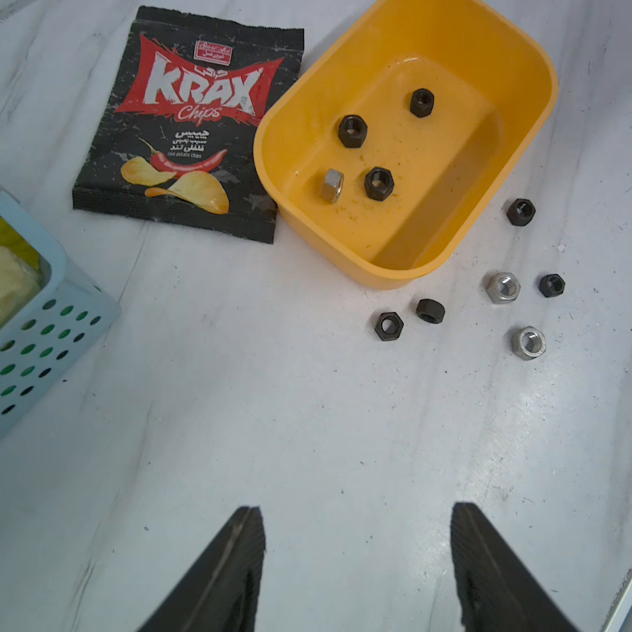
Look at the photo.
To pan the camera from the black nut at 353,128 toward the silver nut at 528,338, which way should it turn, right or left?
right
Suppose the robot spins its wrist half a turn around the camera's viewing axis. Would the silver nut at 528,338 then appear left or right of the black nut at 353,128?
left
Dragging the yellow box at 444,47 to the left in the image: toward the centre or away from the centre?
toward the centre
